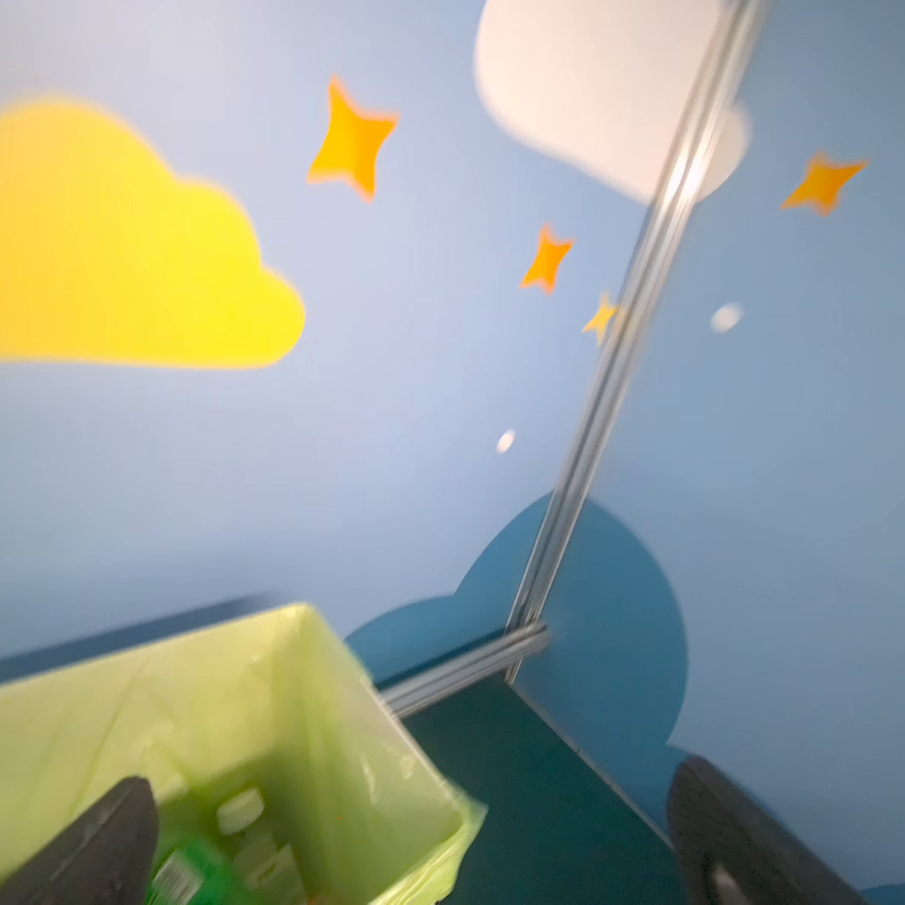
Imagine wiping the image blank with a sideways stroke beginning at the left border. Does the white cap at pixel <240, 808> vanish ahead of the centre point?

yes

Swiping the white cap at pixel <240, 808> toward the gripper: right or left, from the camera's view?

right

